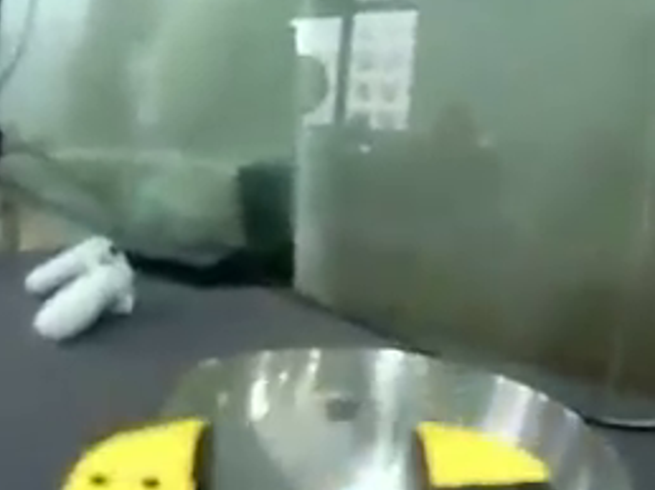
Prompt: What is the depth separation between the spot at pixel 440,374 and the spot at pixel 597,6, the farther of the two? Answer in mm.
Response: 143

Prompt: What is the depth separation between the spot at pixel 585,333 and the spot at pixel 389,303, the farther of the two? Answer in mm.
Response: 160

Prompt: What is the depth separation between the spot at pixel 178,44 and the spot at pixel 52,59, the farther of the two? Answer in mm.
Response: 311

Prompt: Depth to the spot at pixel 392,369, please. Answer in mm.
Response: 277

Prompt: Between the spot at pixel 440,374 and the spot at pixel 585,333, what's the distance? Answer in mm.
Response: 283

